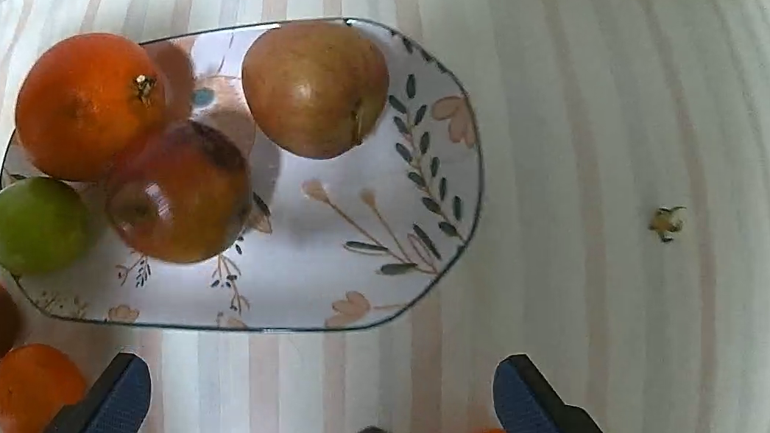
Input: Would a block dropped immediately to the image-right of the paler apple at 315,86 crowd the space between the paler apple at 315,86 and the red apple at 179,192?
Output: No.
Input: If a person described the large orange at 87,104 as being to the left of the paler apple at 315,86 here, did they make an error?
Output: No.
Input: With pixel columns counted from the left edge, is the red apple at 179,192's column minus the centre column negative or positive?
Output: Negative.
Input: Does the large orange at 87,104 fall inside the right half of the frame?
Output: No.
